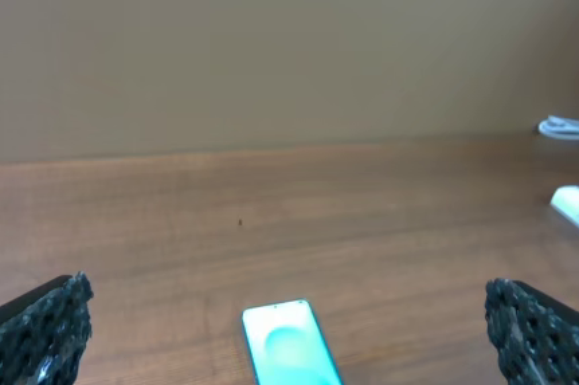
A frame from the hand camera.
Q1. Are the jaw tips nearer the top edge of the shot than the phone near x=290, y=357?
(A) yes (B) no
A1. A

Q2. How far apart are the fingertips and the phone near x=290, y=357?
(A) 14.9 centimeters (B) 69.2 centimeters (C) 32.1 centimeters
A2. C

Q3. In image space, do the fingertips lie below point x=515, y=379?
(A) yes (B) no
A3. B

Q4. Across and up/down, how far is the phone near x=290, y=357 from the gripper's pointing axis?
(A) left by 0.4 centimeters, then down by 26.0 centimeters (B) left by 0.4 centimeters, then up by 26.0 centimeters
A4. A

